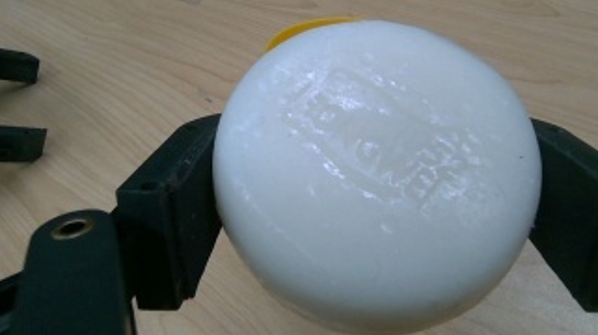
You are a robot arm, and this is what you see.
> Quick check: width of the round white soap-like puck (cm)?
6.2
